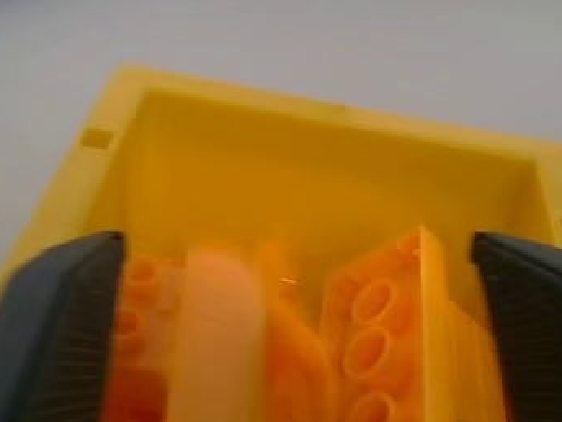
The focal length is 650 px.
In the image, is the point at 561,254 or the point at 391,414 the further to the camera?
the point at 391,414

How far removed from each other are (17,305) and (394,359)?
8.4cm

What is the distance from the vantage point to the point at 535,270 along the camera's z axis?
9.0 cm

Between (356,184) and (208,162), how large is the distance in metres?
0.039

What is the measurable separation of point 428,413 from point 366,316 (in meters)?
0.034

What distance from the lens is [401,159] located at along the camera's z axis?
0.162 meters

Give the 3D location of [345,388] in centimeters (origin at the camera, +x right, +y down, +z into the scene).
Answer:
(1.4, 3.8, 14.1)

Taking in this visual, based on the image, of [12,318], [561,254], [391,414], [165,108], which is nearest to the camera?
[12,318]

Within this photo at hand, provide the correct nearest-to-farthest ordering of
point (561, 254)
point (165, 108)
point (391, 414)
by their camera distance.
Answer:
point (561, 254) < point (391, 414) < point (165, 108)

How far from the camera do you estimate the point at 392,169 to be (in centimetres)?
16.3

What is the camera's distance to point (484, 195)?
16.4 cm

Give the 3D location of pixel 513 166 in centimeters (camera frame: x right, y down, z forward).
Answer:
(5.6, -1.1, 15.9)

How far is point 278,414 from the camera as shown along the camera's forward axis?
0.140 metres

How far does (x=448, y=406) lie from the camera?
0.123m

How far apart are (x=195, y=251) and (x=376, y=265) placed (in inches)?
1.81

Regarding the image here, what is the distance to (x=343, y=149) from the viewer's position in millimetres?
162

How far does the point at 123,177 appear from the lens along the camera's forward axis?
15.2 centimetres

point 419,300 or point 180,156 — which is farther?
point 180,156

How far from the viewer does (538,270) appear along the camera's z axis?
0.089 meters

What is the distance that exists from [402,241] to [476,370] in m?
0.035

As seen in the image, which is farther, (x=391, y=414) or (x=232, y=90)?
(x=232, y=90)

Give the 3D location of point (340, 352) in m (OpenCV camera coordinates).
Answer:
(0.013, 0.032, 0.149)

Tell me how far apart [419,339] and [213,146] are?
0.230 ft
